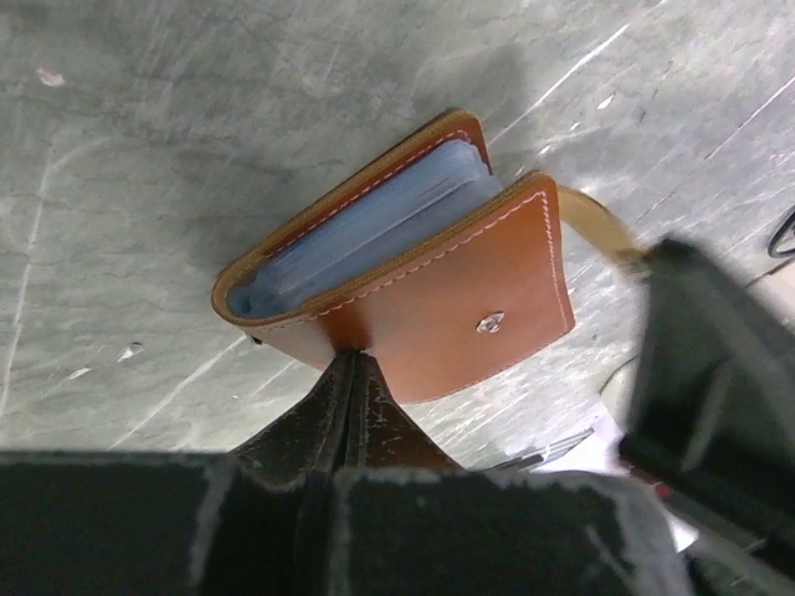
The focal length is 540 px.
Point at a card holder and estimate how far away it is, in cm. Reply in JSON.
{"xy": [411, 276], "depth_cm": 11.5}
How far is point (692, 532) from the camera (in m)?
0.180
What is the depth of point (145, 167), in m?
0.094
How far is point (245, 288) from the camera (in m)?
0.126
